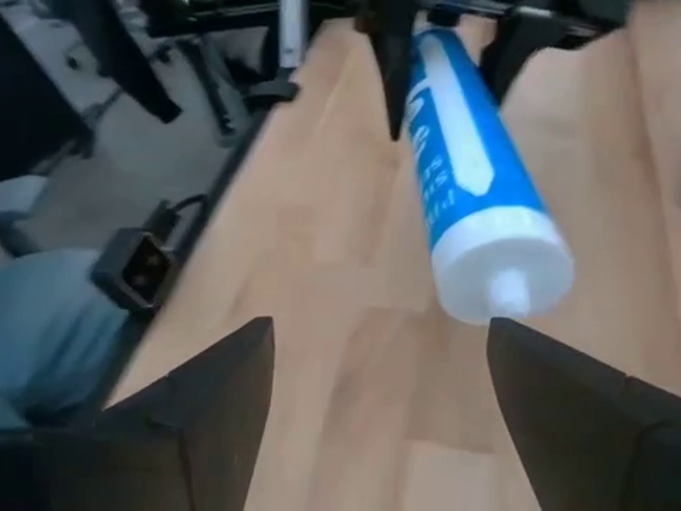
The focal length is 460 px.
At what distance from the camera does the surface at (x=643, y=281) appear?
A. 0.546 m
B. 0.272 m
B
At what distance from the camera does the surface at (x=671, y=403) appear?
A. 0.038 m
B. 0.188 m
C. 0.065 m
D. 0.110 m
C
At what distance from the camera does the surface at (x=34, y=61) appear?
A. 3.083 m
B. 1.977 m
B
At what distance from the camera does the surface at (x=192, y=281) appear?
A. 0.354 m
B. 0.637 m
A
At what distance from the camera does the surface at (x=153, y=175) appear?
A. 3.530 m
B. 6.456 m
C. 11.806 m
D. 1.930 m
D
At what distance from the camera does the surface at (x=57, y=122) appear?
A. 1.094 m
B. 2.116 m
B
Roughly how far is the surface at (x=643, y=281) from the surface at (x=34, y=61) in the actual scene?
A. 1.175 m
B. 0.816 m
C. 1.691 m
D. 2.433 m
D
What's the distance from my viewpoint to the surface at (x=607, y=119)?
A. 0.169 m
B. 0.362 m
B
